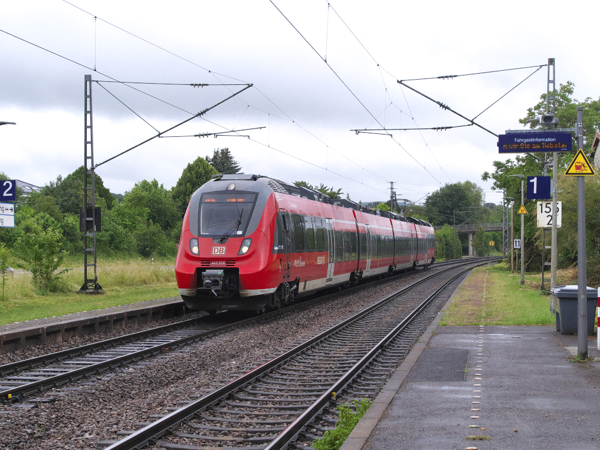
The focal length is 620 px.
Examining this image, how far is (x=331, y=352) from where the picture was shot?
11223 millimetres

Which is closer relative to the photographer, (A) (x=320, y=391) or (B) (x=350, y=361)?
(A) (x=320, y=391)

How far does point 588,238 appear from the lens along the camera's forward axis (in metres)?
28.1

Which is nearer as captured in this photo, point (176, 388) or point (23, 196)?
point (176, 388)

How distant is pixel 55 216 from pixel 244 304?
5268 centimetres

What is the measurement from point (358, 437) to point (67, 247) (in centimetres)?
4717

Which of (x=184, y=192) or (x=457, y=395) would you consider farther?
(x=184, y=192)

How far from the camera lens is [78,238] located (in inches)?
2058

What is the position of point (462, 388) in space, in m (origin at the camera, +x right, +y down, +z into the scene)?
(2.04, 2.05, 7.77)

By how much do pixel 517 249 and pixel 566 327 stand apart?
123ft

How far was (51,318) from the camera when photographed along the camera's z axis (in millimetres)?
14167

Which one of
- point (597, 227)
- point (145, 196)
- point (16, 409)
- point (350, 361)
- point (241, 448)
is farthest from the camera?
point (145, 196)

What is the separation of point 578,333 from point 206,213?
8748mm

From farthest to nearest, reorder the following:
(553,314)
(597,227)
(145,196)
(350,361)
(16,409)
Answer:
(145,196), (597,227), (553,314), (350,361), (16,409)

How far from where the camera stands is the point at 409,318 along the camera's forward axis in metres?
15.6

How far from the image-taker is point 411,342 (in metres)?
12.3

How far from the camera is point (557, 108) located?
54323 millimetres

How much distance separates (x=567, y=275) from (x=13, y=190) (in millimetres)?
26885

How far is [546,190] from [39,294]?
1625 cm

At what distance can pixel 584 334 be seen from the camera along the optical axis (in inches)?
376

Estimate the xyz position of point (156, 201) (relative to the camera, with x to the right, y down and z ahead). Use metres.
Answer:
(-16.58, -2.72, 70.51)

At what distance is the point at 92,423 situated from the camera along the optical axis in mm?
6586

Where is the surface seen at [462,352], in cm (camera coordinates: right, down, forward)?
(271, 214, 1038)
